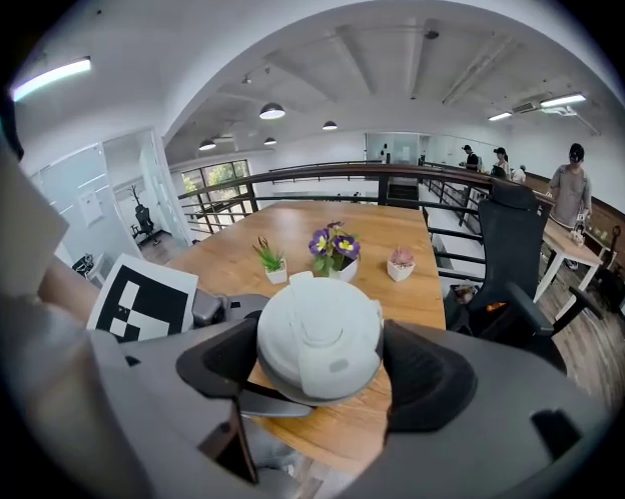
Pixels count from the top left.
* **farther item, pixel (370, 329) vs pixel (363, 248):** pixel (363, 248)
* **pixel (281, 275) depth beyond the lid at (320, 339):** 30.1 centimetres
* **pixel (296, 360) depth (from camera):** 6.5 centimetres
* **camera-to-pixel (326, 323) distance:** 7.4 centimetres
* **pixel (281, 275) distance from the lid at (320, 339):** 31.2 centimetres
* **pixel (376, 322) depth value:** 7.6 centimetres
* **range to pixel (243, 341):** 6.7 centimetres
